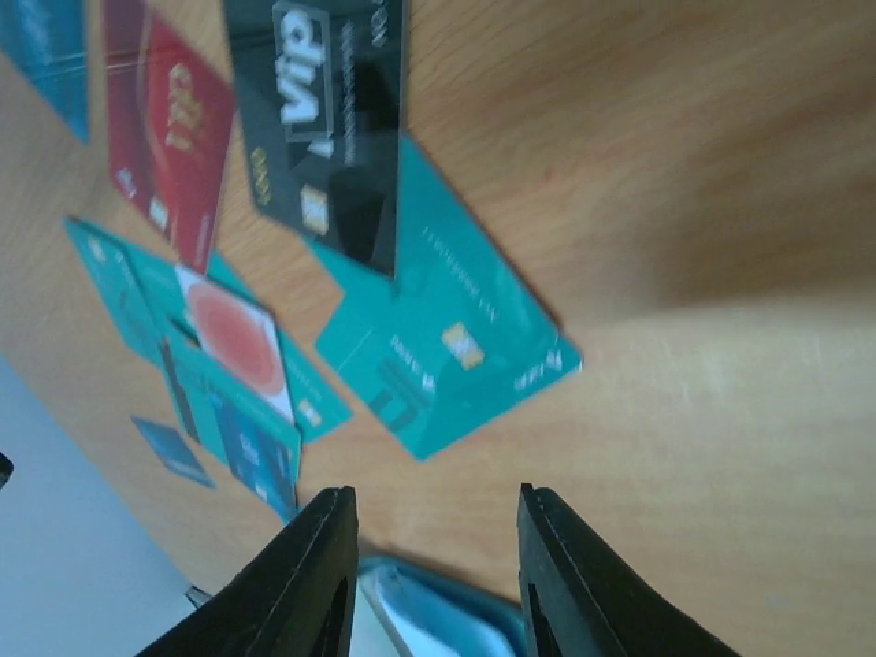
(1) From which side of the photo should a sideways-moving cover start so that the red card at pixel column 171, row 106 stays visible longer than the teal card at pixel column 442, row 345, right or left?
Solution: right
(2) If this image were rotated 180 degrees, on which side of the teal card at pixel column 442, row 345 would the red card at pixel column 171, row 106 be, left or right?
Solution: right
(3) With image rows numbered from the top starting at zero, is the row number of the teal card at pixel column 442, row 345 larger than that of the red card at pixel column 171, row 106?
Solution: yes
